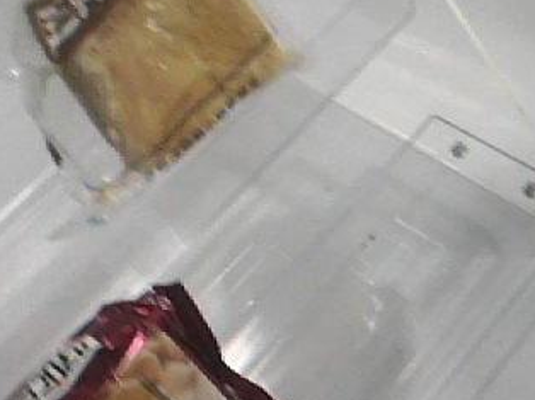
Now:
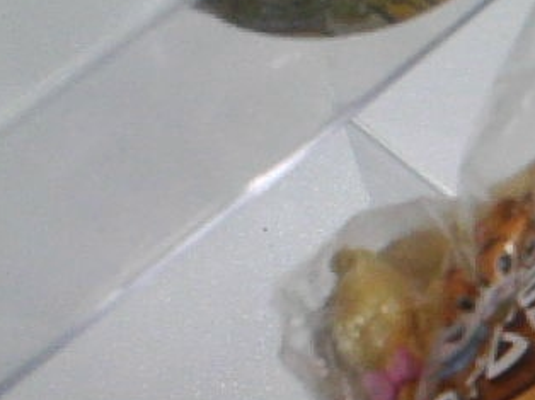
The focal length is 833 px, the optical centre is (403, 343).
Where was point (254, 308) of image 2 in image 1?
hidden
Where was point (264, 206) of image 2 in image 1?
hidden
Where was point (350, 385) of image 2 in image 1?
out of view
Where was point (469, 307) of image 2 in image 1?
out of view
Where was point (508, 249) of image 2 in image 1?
out of view
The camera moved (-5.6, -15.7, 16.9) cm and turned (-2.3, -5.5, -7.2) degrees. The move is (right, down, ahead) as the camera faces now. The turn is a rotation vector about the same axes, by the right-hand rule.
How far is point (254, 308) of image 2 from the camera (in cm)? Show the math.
In image 1: hidden, so can't triangulate
Estimated depth ~ 33.1 cm
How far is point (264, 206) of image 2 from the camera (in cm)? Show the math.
In image 1: hidden, so can't triangulate
Estimated depth ~ 35.3 cm
